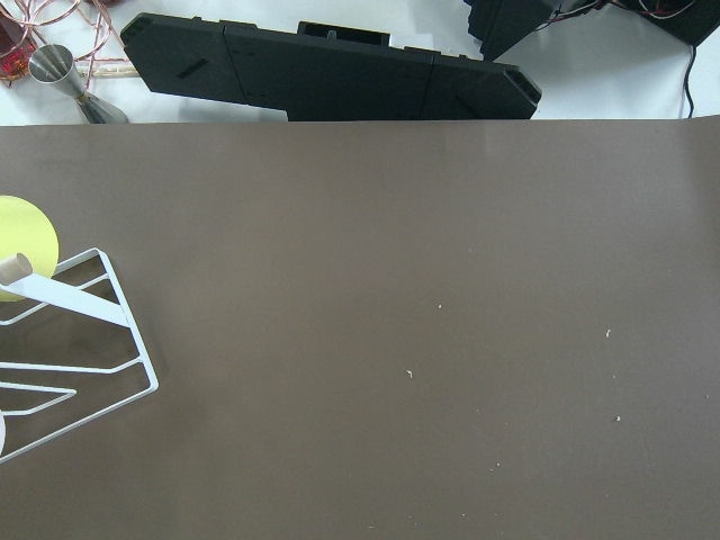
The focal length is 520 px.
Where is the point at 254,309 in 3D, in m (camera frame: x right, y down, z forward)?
(-0.091, 0.032, 0.452)

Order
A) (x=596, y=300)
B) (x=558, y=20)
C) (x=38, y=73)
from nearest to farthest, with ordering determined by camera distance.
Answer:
(x=596, y=300) → (x=38, y=73) → (x=558, y=20)

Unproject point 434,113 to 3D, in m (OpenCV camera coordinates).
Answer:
(0.075, -0.161, 0.528)

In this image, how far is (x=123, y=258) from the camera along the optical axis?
45.9 cm

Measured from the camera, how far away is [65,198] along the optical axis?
47.0cm

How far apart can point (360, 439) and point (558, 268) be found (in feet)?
0.751

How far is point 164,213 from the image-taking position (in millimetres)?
469

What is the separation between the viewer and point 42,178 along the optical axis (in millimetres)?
474

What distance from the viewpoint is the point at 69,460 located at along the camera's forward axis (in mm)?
420

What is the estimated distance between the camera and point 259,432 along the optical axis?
16.91 inches

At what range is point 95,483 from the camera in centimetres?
41.7

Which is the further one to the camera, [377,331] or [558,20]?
[558,20]

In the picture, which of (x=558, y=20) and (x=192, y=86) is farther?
(x=558, y=20)

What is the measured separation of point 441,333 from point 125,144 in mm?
336

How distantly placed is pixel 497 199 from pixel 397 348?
165mm

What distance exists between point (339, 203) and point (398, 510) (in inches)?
10.42

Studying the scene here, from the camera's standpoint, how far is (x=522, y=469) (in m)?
0.428

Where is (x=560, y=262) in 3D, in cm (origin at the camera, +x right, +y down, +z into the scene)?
(17.9, -0.9, 46.9)

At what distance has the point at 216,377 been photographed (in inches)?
17.27

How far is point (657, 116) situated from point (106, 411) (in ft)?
2.192

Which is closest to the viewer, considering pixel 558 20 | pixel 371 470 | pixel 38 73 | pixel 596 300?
pixel 371 470

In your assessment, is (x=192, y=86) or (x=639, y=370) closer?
(x=639, y=370)

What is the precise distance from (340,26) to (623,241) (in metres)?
0.412
